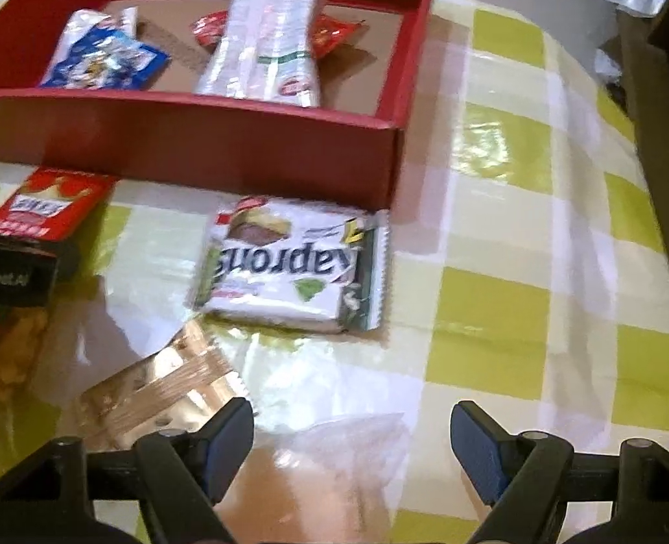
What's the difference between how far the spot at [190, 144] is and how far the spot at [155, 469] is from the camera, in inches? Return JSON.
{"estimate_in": 5.3}
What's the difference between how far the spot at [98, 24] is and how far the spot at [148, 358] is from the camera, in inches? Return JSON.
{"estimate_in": 3.0}
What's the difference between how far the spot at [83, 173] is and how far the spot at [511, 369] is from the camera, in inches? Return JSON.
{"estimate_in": 2.0}
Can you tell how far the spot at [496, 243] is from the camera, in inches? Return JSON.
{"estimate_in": 9.1}
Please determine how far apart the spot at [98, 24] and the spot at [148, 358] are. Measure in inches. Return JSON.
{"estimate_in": 9.6}
